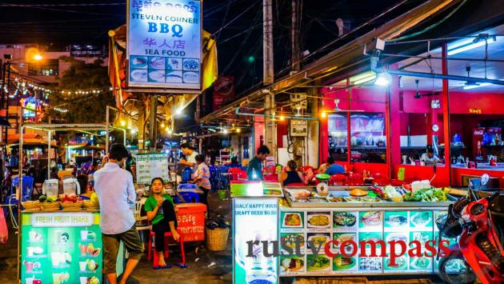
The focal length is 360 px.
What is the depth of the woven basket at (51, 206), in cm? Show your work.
Edges: (40, 207), (60, 205)
Physical span ~ 30.5 cm
Span in pixels = sqrt((60 - 40)**2 + (207 - 205)**2) = 20 px
Distance from the camera = focal length * physical span / span in pixels = 360 * 30.5 / 20 = 549.0 cm
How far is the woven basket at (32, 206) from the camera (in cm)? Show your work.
Edges: (21, 206), (40, 205)
Physical span ~ 27.6 cm
Span in pixels = sqrt((40 - 21)**2 + (206 - 205)**2) = 19 px
Distance from the camera = focal length * physical span / span in pixels = 360 * 27.6 / 19 = 522.9 cm
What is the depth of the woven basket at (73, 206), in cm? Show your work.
Edges: (61, 206), (83, 205)
Physical span ~ 32.0 cm
Span in pixels = sqrt((83 - 61)**2 + (206 - 205)**2) = 22 px
Distance from the camera = focal length * physical span / span in pixels = 360 * 32.0 / 22 = 523.6 cm
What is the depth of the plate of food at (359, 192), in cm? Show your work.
Edges: (349, 192), (367, 192)
Physical span ~ 29.0 cm
Span in pixels = 367 - 349 = 18 px
Distance from the camera = focal length * physical span / span in pixels = 360 * 29.0 / 18 = 580.0 cm
